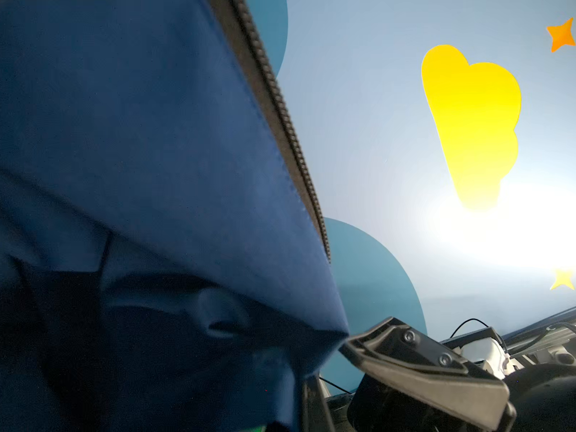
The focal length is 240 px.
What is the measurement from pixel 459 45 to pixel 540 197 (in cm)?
36.2

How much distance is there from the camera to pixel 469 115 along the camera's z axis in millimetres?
537

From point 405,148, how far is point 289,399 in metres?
0.59

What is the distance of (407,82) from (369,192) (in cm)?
23.3

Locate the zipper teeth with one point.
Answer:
(287,117)

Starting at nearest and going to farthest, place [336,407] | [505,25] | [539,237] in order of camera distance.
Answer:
[336,407], [505,25], [539,237]

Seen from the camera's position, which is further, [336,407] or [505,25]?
[505,25]

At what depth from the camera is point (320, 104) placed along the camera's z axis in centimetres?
57.6

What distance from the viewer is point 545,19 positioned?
0.50 metres

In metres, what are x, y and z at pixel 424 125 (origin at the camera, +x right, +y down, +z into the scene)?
(0.307, -0.186, 0.552)

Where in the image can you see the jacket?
(124, 149)

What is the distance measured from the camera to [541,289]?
558 millimetres

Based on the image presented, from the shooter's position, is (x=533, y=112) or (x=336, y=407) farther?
(x=533, y=112)

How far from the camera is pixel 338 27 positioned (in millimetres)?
553

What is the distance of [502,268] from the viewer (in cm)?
56.5

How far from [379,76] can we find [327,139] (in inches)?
6.41

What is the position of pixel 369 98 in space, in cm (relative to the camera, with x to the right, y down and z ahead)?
(18.5, -24.1, 56.0)

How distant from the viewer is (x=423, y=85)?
0.54 m

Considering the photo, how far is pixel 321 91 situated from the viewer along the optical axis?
573 millimetres
